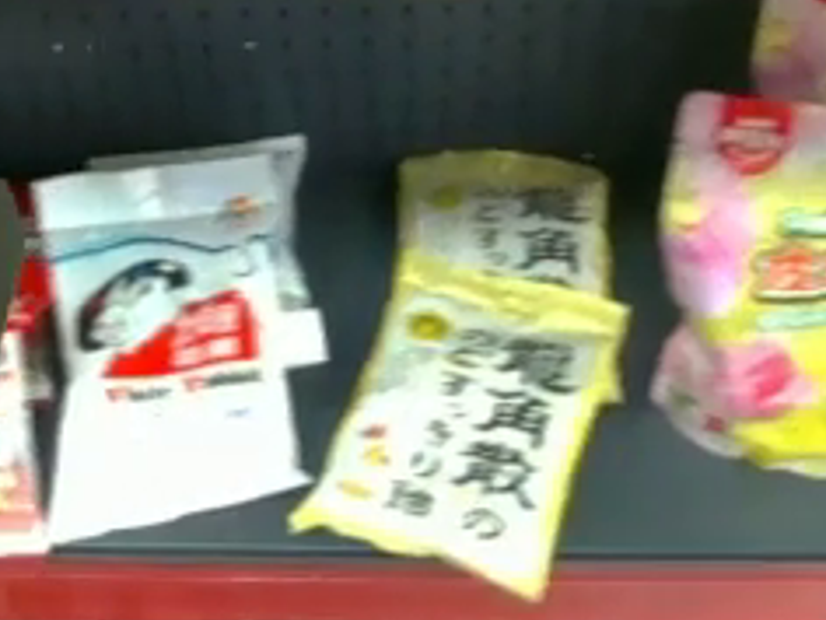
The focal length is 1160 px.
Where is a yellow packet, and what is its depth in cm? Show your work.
Location: (460, 439)
Edges: (359, 385), (579, 455)
Size in the image = sqrt((579 - 359)^2 + (455 - 385)^2) = 231 px
Physical size ≈ 12.5 cm
Depth = focal length * physical size / size in the image = 1160 * 12.5 / 231 = 62.8 cm
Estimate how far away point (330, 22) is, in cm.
70.4
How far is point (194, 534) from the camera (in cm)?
60.7
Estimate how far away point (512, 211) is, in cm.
73.2
